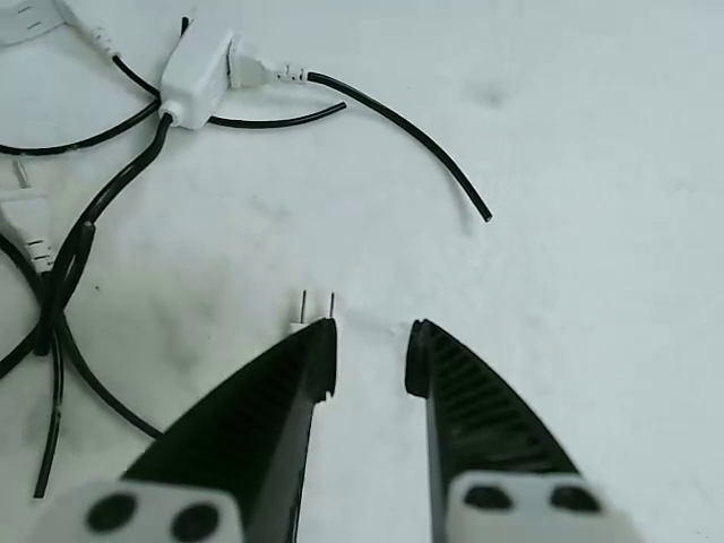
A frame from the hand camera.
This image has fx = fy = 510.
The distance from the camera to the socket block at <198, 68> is 24.4 cm.
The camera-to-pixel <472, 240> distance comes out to 26.3 cm.
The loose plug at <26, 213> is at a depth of 23.3 cm.
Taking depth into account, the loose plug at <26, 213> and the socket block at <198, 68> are 10.3 cm apart.
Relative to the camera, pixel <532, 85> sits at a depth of 30.4 cm.
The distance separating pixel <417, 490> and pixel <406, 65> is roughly 22.6 cm.
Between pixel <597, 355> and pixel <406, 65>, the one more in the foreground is pixel <597, 355>.
